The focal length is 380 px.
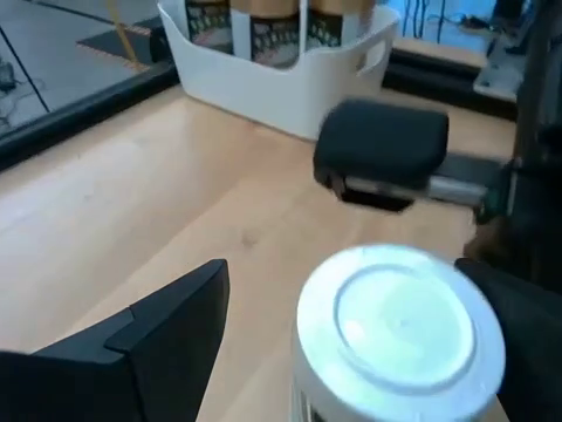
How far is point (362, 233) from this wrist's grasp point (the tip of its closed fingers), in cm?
14.4

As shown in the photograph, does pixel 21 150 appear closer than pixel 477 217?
No

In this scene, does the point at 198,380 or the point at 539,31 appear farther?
the point at 539,31

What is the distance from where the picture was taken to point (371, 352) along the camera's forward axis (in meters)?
0.068

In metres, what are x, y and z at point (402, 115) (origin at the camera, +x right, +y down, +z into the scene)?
(0.037, -0.029, 0.114)

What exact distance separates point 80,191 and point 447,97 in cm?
34.4

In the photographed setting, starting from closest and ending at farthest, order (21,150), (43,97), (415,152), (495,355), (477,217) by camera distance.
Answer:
1. (495,355)
2. (415,152)
3. (477,217)
4. (21,150)
5. (43,97)

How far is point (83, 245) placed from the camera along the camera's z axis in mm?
241

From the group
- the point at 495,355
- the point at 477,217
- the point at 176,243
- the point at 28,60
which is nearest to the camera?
the point at 495,355

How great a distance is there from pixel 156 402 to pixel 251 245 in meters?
0.171

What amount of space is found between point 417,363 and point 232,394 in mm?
129

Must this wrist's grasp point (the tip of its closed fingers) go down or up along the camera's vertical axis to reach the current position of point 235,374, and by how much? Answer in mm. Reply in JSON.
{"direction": "down", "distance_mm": 57}

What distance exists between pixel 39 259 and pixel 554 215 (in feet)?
0.846

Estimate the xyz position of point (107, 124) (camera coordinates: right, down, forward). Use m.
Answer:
(-0.156, -0.077, 0.351)

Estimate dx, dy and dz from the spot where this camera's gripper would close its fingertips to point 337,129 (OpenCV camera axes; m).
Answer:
(0.001, -0.045, 0.009)

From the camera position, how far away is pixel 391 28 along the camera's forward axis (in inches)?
12.94

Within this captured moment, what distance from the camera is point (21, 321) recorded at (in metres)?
0.201

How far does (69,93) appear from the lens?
2236 millimetres

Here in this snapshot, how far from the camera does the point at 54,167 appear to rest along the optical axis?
30.3 centimetres

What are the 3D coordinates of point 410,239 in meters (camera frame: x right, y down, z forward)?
(0.084, 0.019, 0.242)

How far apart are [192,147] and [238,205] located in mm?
86

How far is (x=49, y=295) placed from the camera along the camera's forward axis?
0.213 metres

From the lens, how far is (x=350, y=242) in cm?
24.2

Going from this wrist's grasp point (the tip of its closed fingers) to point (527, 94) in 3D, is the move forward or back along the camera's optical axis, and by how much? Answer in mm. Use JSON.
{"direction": "forward", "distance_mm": 21}

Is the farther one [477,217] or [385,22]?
[385,22]

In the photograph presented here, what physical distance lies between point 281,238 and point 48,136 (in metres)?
0.221

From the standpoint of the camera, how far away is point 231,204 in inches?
10.59
